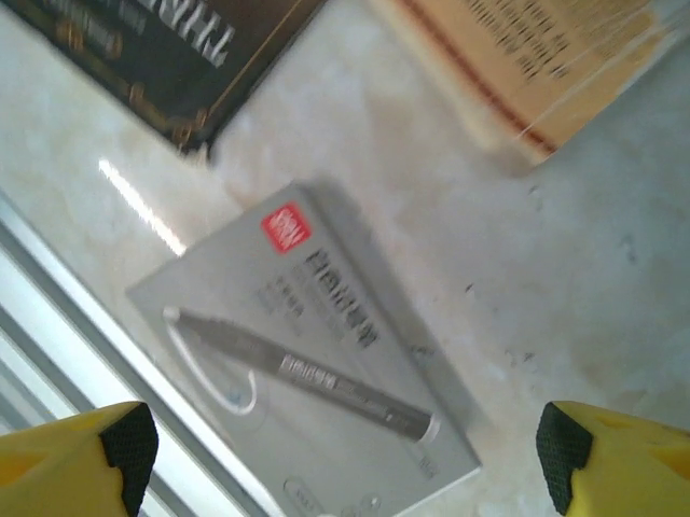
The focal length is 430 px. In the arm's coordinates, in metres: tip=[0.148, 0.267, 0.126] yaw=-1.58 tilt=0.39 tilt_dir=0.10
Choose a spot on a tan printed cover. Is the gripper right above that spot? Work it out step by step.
Tan printed cover: at (539, 54)
Where the gripper would land: (354, 337)
Gap right in the image ≈ 0.075 m
Gap up in the image ≈ 0.116 m
Image right, in the arm's axes = (cos(yaw), sin(yaw)) = (cos(-1.58), sin(-1.58)) = (-0.009, -1.000)
Image up, in the arm's axes = (-sin(yaw), cos(yaw)) = (1.000, -0.009)
Move = gap right · image right + gap up · image up = 0.075 · (-0.009, -1.000) + 0.116 · (1.000, -0.009) = (0.115, -0.076) m
Target = tip + move = (0.148, 0.267) + (0.115, -0.076) = (0.263, 0.191) m
Length of the move = √(0.115² + (-0.076)²) = 0.138 m
Lined up (within 0.02 m)? 0.138 ≥ 0.02, so no
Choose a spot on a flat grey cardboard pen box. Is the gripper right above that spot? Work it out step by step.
Flat grey cardboard pen box: at (313, 355)
Where the gripper would land: (354, 337)
Gap right in the image ≈ -0.017 m
Gap up in the image ≈ -0.007 m
Image right, in the arm's axes = (cos(yaw), sin(yaw)) = (cos(-1.58), sin(-1.58)) = (-0.009, -1.000)
Image up, in the arm's axes = (-sin(yaw), cos(yaw)) = (1.000, -0.009)
Move = gap right · image right + gap up · image up = -0.017 · (-0.009, -1.000) + (-0.007) · (1.000, -0.009) = (-0.007, 0.017) m
Target = tip + move = (0.148, 0.267) + (-0.007, 0.017) = (0.141, 0.284) m
Length of the move = √((-0.007)² + 0.017²) = 0.018 m
Lined up (within 0.02 m)? 0.018 < 0.02, so yes
